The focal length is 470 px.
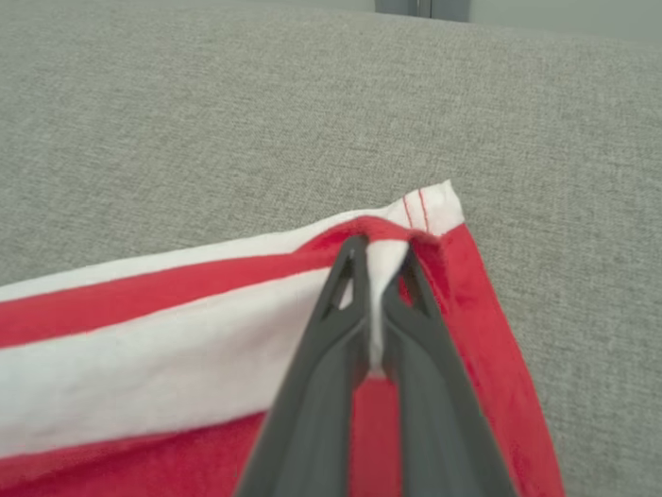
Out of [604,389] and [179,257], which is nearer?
[604,389]

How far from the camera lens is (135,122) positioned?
7.71 inches

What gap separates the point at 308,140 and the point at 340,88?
3.4cm

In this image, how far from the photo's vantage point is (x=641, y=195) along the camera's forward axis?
5.90 inches

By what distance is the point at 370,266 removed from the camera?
9.4 centimetres

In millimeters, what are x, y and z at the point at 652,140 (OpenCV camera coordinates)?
(119, -40, 163)

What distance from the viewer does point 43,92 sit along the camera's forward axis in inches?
8.49

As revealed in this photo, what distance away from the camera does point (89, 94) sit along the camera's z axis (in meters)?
0.211

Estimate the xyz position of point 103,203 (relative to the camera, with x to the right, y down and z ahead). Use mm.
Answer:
(-83, -17, 173)

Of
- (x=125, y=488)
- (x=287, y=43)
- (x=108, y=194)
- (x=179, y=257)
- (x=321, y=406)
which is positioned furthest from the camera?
(x=287, y=43)

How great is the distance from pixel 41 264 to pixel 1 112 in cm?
9.8

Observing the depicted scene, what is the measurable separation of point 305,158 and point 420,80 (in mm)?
65

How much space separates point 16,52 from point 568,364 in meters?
0.287

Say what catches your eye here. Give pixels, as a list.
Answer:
- garment (38, 364)

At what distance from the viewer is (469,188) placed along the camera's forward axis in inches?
6.25

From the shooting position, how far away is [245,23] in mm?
233

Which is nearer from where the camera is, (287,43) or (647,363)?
(647,363)

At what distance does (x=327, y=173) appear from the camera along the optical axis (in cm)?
16.9
